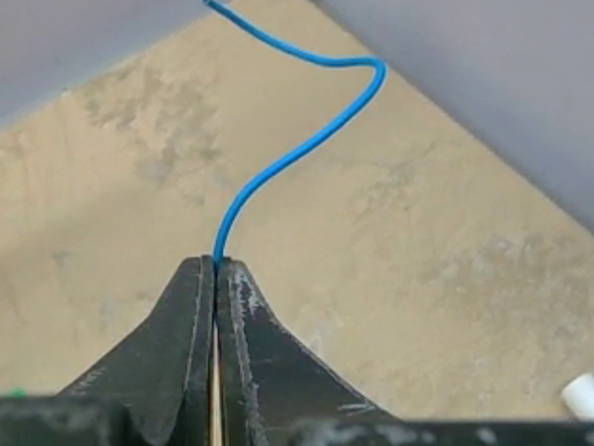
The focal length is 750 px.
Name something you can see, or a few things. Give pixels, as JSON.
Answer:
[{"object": "blue cable", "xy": [311, 144]}]

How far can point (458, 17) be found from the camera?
60.5cm

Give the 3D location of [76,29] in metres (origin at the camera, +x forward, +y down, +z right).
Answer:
(0.717, -0.193, -0.220)

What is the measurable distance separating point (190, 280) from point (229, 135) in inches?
21.18

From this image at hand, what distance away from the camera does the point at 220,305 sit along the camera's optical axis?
0.115m

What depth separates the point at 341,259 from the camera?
573mm

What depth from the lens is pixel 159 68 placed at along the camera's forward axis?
71.3 cm

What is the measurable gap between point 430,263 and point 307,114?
0.181 meters

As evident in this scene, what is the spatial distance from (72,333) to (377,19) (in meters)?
0.403

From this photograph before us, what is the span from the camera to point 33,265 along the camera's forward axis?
0.601 m

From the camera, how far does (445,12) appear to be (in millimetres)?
615

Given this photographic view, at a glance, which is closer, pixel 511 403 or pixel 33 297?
pixel 511 403

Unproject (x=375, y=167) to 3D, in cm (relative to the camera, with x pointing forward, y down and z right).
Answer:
(61.7, -4.6, 6.3)

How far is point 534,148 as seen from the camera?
0.617 meters

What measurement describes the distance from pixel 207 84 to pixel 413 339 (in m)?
0.313

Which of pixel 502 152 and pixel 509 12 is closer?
pixel 509 12

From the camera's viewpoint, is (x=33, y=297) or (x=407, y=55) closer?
(x=33, y=297)

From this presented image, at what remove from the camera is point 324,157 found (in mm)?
630
